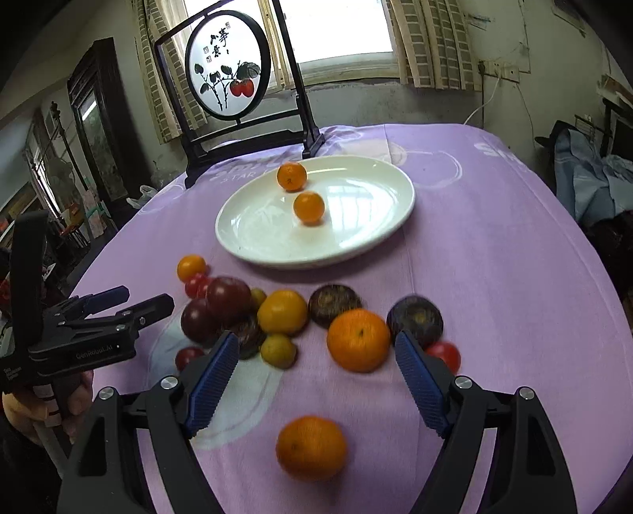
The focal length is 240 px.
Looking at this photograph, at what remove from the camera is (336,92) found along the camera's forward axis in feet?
2.917

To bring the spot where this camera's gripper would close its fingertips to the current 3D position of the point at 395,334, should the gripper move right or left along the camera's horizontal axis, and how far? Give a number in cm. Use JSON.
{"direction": "right", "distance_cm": 5.3}

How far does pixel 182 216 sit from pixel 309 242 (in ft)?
0.987

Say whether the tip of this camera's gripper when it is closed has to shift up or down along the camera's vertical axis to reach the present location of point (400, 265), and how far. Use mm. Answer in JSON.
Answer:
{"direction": "up", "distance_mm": 40}

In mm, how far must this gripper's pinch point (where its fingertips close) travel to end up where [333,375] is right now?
55

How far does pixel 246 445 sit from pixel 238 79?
613mm

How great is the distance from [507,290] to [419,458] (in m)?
0.158

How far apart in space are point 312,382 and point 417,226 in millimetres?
199

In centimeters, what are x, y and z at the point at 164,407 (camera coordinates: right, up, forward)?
(-4.9, -4.4, 5.7)

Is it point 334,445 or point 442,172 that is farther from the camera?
point 442,172

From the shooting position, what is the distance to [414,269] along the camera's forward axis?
0.716 ft

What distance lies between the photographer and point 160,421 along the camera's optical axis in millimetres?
51

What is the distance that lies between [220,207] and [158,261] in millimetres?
146

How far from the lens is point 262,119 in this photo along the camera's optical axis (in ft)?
1.554

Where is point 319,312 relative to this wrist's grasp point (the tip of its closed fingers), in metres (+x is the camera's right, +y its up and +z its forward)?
(0.000, 0.003, 0.059)

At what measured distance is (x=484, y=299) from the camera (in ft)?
0.565

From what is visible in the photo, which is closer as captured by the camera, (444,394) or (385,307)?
(444,394)

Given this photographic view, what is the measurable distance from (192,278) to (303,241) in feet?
0.434

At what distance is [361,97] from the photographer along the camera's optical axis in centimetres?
88.1

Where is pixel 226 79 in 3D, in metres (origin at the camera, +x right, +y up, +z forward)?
(-0.209, 0.436, 0.403)

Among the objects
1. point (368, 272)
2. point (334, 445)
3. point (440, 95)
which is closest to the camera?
point (334, 445)

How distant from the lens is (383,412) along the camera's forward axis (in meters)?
0.137

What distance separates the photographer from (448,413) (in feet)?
0.199

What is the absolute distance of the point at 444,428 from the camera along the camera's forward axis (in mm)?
57

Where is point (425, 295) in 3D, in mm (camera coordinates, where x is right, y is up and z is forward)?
(93, -23, 195)

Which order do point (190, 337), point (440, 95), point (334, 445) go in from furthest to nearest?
point (440, 95), point (190, 337), point (334, 445)
